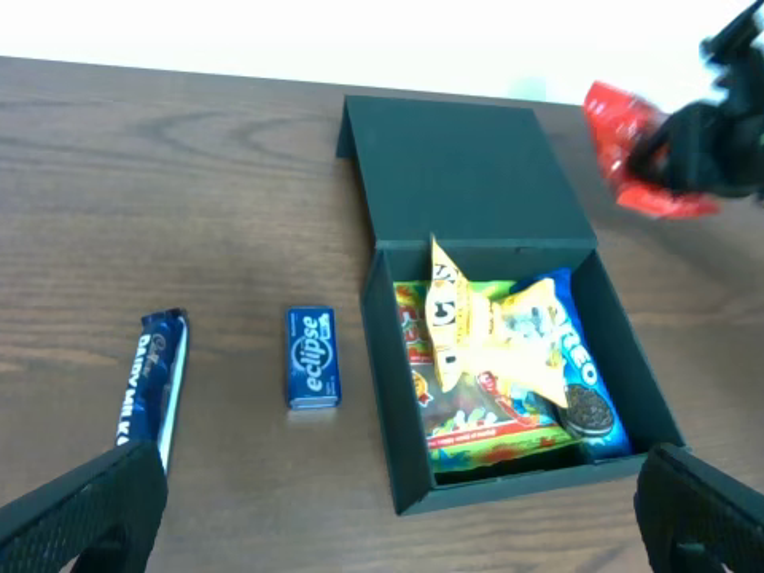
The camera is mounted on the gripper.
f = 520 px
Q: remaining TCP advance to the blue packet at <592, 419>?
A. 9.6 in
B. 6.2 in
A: A
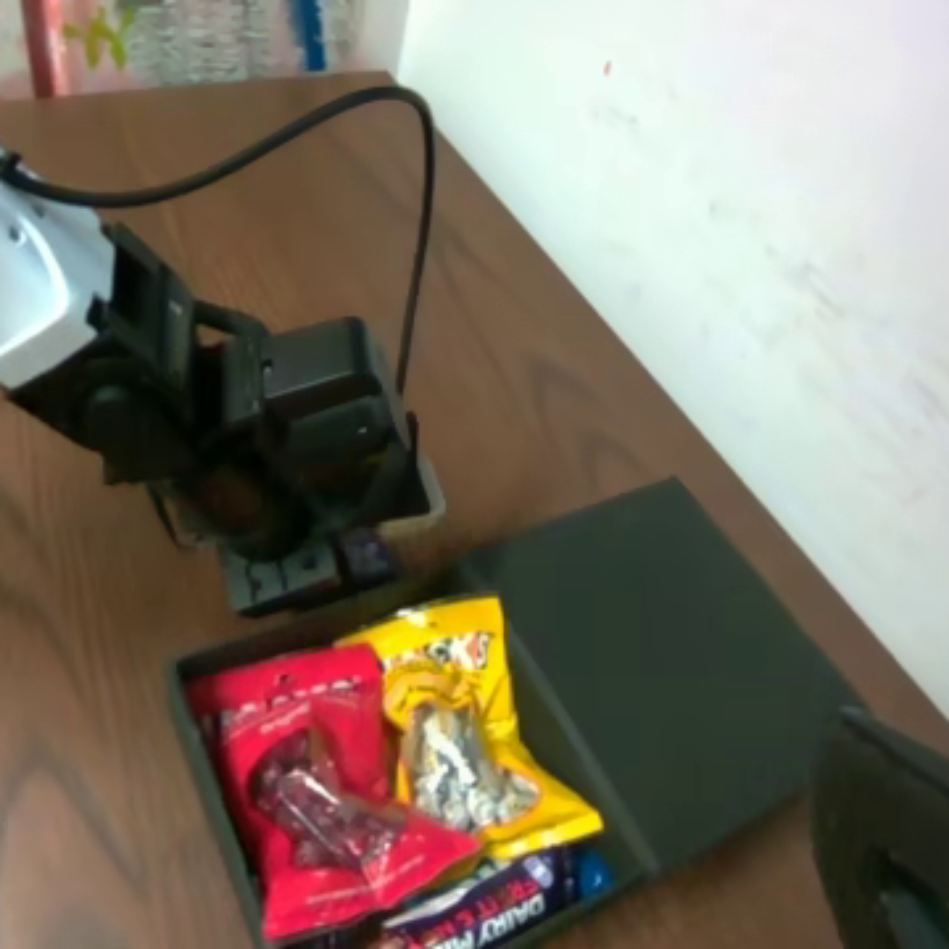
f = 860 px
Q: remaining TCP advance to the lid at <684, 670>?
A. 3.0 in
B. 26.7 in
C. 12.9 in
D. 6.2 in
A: C
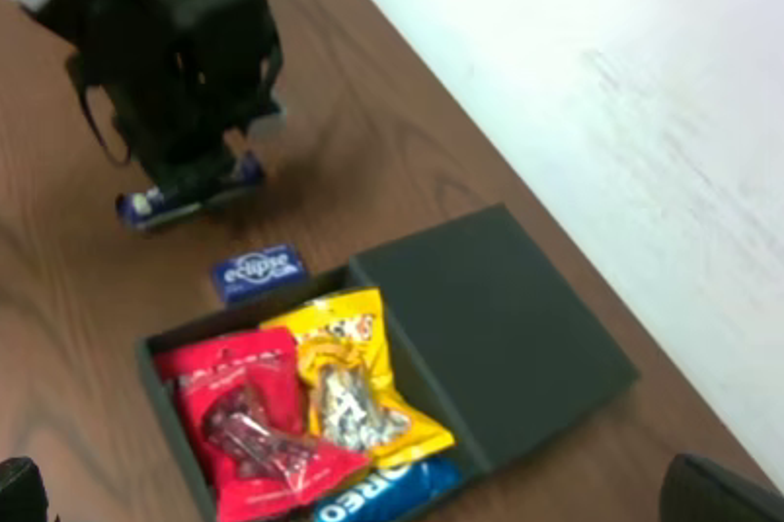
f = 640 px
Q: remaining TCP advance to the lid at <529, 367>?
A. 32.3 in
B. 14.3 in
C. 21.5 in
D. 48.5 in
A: B
